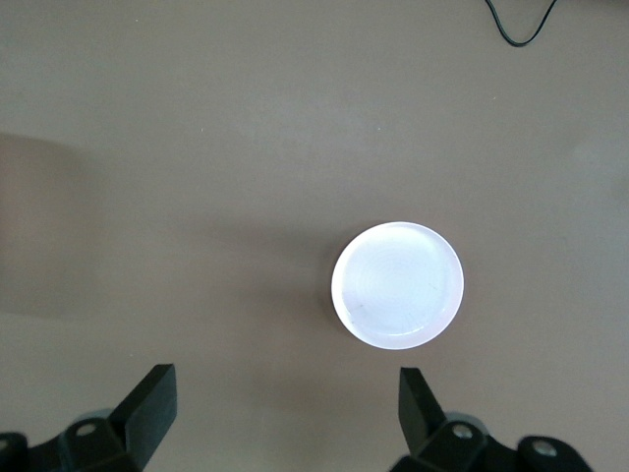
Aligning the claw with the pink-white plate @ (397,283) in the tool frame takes 13.0 cm right and 5.0 cm down.
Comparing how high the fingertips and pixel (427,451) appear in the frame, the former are higher.
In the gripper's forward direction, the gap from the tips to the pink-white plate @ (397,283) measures 37.6 cm.
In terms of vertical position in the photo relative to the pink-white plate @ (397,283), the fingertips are further down.
